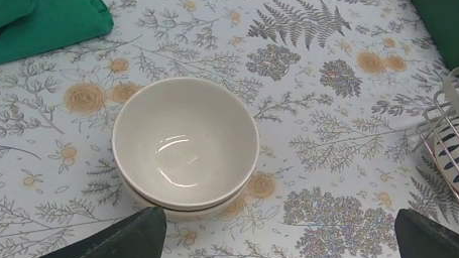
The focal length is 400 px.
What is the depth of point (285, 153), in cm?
43.8
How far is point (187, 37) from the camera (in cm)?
47.9
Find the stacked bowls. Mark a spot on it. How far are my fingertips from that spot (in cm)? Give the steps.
Where the fingertips would meet: at (279, 217), depth: about 14.9 cm
Stacked bowls: at (185, 143), depth: about 35.9 cm
Ahead = object depth - fingertip depth = 35.9 - 14.9 = 21.0 cm
Right of the fingertips: about -8.8 cm
Down from the fingertips: about -4.2 cm
Total distance = sqrt(ahead^2 + right^2 + down^2) = sqrt(21.0^2 + (-8.8)^2 + (-4.2)^2) = 23.2 cm
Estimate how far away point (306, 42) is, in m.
0.525
